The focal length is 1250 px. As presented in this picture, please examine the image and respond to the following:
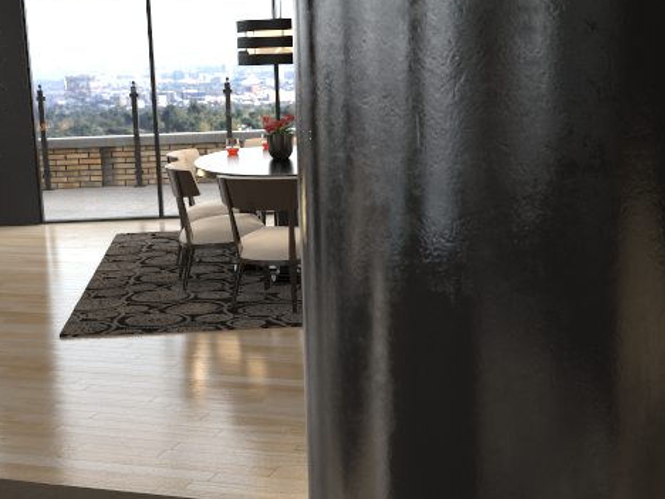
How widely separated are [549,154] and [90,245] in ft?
26.8

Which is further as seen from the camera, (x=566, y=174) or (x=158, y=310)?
(x=158, y=310)

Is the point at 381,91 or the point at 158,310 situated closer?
the point at 381,91

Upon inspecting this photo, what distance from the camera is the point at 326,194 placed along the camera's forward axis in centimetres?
235

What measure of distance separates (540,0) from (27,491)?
127 centimetres

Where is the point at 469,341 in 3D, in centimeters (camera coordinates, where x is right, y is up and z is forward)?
(25, -17, 232)

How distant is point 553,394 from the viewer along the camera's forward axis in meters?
2.37

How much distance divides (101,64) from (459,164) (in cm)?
941

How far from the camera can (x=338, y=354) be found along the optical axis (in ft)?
7.84

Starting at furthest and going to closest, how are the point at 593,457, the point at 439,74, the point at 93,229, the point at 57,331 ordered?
1. the point at 93,229
2. the point at 57,331
3. the point at 593,457
4. the point at 439,74

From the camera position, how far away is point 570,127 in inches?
90.5

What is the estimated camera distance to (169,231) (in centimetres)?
1061

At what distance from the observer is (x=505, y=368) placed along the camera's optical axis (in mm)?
2337

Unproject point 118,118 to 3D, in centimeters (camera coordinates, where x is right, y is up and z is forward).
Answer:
(-192, 117, 1136)

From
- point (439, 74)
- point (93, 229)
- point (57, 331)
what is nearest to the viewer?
point (439, 74)

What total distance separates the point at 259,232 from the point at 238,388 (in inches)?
76.9

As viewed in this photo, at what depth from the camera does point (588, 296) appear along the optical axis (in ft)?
7.78

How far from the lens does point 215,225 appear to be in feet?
26.3

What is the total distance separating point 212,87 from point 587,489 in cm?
927

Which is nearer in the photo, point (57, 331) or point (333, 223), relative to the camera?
point (333, 223)

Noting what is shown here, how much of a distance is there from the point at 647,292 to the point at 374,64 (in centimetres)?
70

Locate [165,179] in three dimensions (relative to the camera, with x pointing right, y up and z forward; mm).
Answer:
(-1522, 629, 11468)

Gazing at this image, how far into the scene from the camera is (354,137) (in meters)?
2.30
